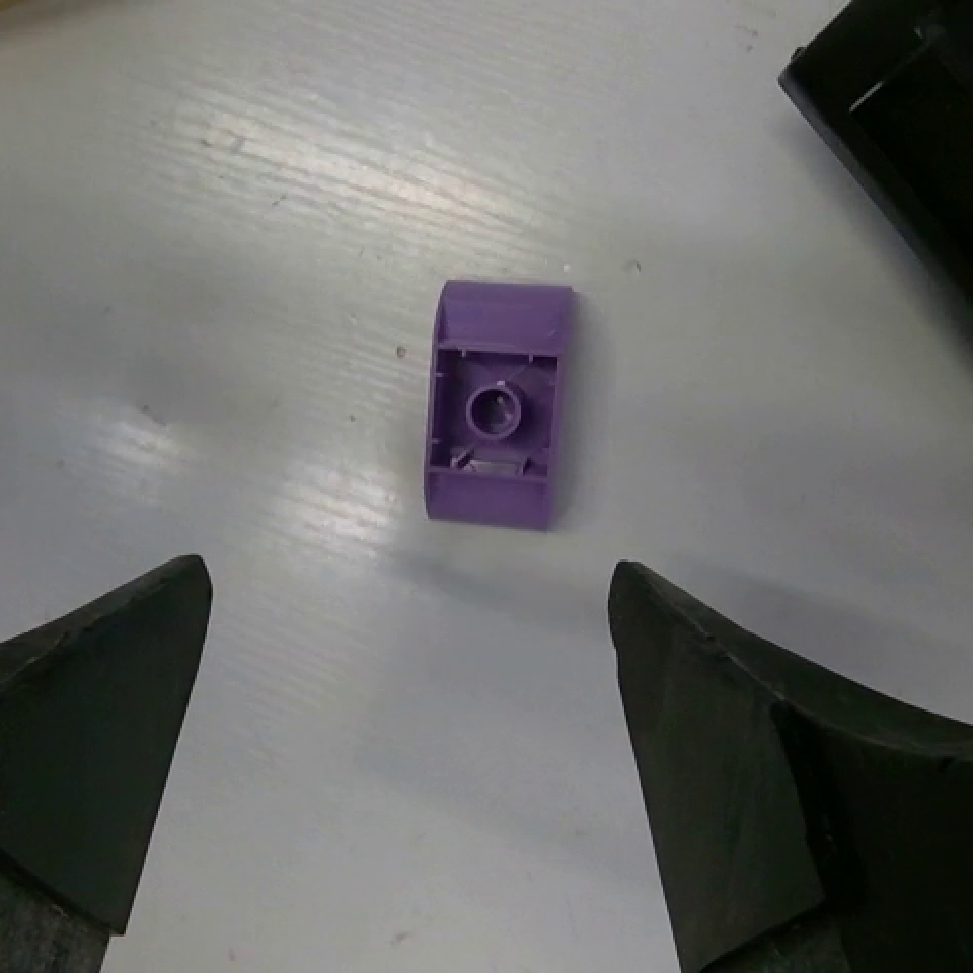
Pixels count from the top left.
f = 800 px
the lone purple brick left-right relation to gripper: right
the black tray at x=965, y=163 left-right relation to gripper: right
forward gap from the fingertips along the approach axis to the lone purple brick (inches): 2
